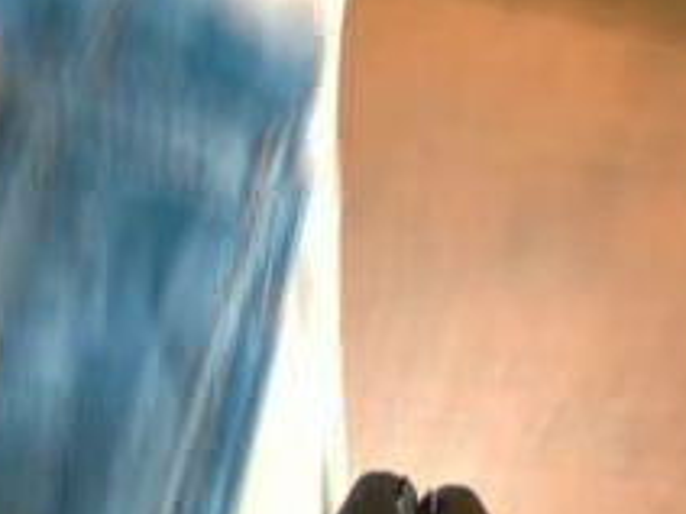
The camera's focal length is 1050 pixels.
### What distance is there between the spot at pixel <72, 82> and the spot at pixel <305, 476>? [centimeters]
11.5 centimetres.

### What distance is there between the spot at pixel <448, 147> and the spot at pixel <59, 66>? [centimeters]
13.9 centimetres.

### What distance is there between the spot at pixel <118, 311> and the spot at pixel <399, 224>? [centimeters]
12.2 centimetres.

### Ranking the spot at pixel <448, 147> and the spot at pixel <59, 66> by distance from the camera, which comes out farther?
The spot at pixel <448, 147>.

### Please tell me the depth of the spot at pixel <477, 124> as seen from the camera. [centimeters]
29.6 centimetres.

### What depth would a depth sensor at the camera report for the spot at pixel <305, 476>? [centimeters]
25.0 centimetres.

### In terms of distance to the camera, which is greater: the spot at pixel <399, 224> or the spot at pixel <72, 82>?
The spot at pixel <399, 224>.

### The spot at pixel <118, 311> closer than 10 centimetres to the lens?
No.

